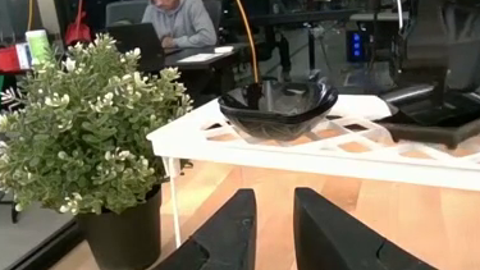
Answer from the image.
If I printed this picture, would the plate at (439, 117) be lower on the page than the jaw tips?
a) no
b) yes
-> a
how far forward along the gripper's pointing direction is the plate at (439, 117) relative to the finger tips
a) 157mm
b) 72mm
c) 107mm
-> a
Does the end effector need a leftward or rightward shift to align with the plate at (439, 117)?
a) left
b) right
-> b
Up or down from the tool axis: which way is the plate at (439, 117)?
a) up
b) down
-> b
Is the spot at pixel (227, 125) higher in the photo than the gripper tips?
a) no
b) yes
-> b
